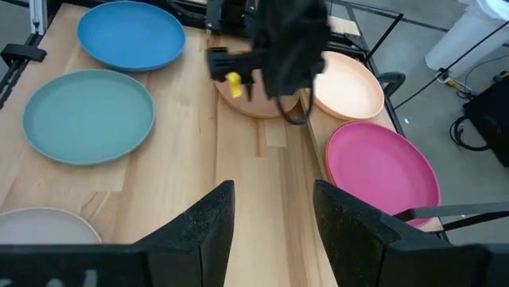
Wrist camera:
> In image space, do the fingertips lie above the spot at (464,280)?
yes
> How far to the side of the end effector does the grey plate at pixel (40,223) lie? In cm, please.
28.2 cm left
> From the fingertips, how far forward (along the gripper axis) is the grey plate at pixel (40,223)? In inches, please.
6.8 in
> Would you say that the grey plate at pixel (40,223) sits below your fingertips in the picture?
yes
